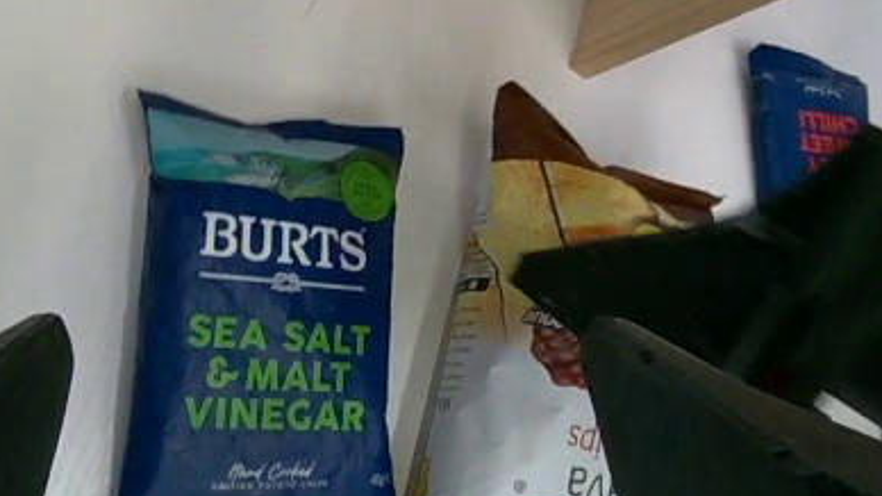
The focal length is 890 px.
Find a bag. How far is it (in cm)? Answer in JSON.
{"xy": [258, 415], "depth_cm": 37.2}
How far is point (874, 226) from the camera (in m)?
0.230
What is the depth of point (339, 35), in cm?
46.0
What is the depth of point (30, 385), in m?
0.129
